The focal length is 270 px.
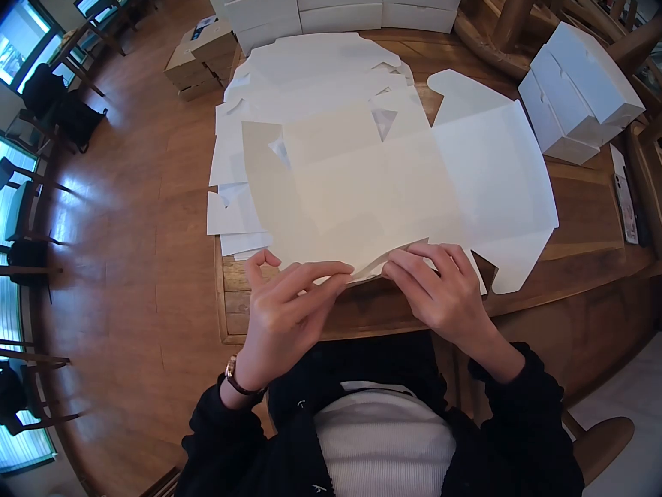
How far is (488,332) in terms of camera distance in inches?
9.39

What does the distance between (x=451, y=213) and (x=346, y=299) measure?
17.1 centimetres

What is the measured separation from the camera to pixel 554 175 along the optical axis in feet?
1.03

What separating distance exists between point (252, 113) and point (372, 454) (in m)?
0.47

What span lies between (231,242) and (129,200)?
4.705 ft

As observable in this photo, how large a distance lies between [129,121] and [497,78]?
85.33 inches

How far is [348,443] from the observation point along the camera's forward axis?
0.22 metres

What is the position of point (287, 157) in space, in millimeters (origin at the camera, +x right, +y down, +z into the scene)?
(-56, -117, 324)

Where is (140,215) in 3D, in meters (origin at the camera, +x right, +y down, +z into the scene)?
(-1.077, -0.189, 1.202)

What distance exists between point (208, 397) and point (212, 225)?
23.8 centimetres

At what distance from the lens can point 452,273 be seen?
0.749 feet

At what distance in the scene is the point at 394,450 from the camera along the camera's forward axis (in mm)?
211

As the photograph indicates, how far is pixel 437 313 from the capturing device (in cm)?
22.3

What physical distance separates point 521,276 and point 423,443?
0.23 m

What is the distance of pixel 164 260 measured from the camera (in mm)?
1159

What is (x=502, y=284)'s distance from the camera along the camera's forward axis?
27.5cm

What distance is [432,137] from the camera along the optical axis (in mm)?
301

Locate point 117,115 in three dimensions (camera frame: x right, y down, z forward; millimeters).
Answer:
(-1799, -1112, 1454)
